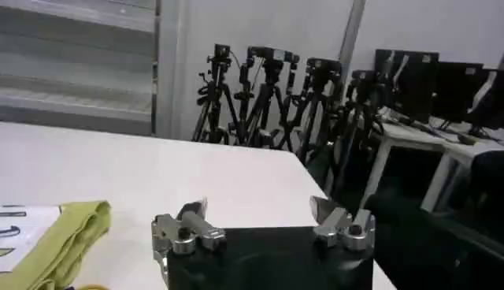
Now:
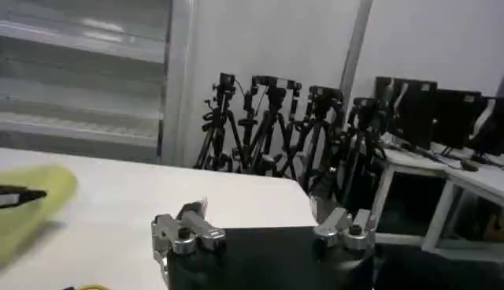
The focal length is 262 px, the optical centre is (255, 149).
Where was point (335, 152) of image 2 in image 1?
[333, 126]
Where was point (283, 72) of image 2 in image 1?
[280, 44]
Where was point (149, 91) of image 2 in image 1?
[141, 64]
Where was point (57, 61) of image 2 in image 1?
[41, 31]
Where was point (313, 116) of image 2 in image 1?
[310, 89]
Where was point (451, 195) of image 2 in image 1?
[447, 168]
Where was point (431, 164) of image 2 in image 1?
[429, 138]
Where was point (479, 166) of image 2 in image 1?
[477, 140]
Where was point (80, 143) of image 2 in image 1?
[73, 118]
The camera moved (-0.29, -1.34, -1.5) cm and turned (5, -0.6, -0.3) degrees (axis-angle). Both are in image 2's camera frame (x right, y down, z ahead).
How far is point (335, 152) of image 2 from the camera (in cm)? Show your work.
In image 1: (333, 126)
Lens distortion: small
Without the rotation = (333, 126) rotated by (-5, 0.6, 0.3) degrees = (336, 149)
Disparity in y = 149 − 152 = -3 px, too small to triangulate
Depth by eye ≈ 139.3 cm
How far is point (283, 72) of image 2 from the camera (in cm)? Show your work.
In image 1: (280, 44)
Lens distortion: small
Without the rotation = (280, 44) rotated by (-5, 0.6, 0.3) degrees = (282, 70)
Disparity in y = 70 − 72 = -2 px, too small to triangulate
Depth by eye ≈ 176.2 cm
